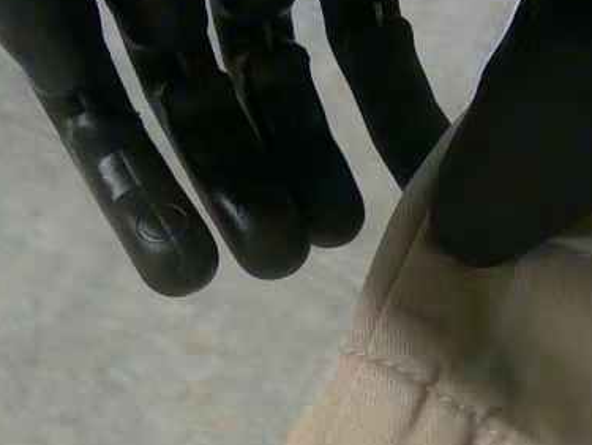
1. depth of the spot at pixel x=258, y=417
0.526 m.
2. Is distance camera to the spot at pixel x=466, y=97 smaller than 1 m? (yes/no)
Yes.
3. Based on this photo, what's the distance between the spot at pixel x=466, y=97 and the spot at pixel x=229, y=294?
0.313 m.
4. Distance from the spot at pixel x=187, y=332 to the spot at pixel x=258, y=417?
0.096 m.
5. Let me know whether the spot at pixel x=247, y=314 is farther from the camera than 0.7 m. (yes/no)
No.
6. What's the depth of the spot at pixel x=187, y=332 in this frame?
0.524 m.
